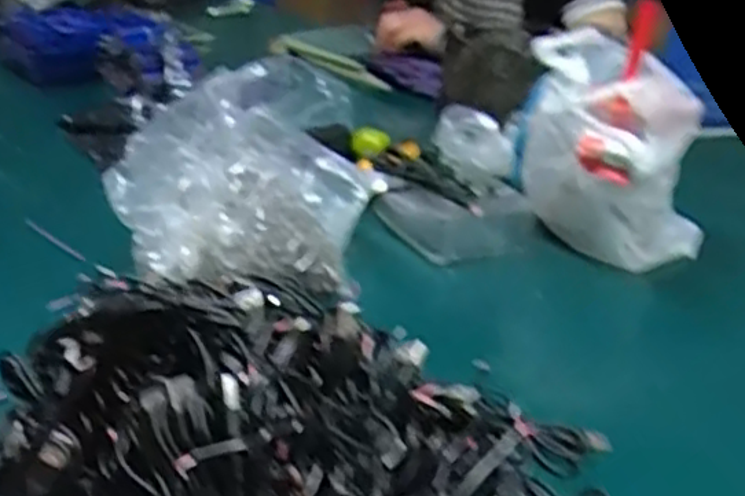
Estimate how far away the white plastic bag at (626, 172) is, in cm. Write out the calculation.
Endpoints: (608, 38), (608, 265)
True size ~ 20.2 cm
Size in the image = 265 - 38 = 227 px
Focal length ~ 830 px
Depth = focal length * true size / size in the image = 830 * 20.2 / 227 = 73.9 cm
